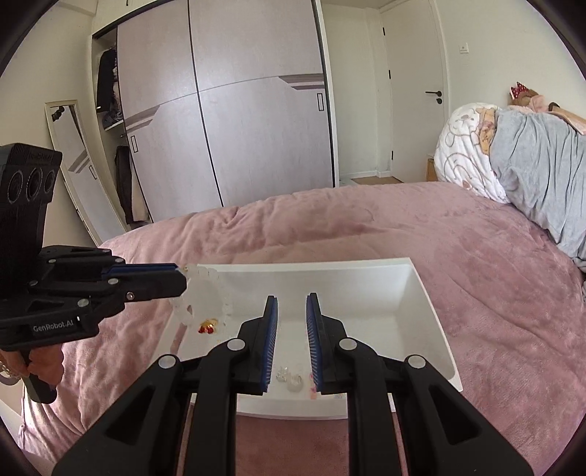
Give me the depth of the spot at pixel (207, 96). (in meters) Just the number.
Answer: 1.26
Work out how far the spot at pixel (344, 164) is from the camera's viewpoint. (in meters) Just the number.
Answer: 2.33
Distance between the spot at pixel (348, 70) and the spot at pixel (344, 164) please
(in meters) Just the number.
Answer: 1.06
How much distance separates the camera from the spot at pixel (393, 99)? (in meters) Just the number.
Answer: 1.88
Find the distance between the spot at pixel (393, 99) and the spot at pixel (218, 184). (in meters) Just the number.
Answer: 2.00
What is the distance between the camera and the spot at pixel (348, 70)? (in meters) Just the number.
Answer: 1.74
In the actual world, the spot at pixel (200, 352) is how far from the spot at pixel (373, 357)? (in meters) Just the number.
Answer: 0.27
